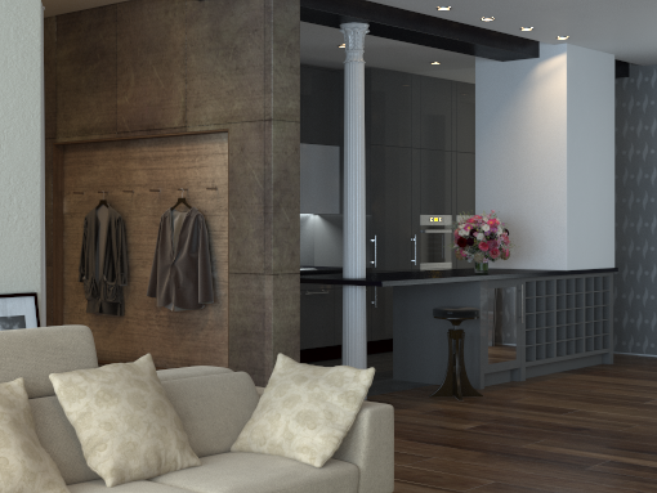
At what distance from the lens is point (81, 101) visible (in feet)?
28.6

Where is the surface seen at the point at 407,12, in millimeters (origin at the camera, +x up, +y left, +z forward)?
(1850, -625, 8985)

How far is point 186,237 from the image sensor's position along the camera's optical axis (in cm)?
796

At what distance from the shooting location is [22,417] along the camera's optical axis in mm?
4022

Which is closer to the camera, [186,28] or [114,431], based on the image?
[114,431]

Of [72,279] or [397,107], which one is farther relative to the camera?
[397,107]

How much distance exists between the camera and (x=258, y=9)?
24.5ft

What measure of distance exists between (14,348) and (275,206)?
336 centimetres

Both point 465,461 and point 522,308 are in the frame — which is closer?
point 465,461

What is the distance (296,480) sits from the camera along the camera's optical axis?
4381mm

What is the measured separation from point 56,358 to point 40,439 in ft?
1.14

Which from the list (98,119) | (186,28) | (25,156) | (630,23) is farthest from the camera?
(630,23)

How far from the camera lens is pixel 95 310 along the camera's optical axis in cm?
868

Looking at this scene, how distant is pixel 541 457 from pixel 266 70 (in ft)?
9.83

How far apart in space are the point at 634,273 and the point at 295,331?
18.0 feet

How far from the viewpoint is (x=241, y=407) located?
493 cm

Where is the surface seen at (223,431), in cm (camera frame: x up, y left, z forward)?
(-78, 44, 479)

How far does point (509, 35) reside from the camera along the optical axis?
33.2 feet

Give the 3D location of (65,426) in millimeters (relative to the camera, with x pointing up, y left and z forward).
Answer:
(-670, 980, 4255)

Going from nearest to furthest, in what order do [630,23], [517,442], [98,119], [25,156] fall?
[25,156] < [517,442] < [98,119] < [630,23]

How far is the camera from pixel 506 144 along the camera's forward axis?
10757mm

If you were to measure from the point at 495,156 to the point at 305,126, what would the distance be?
2026 millimetres

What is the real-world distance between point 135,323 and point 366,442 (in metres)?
4.14
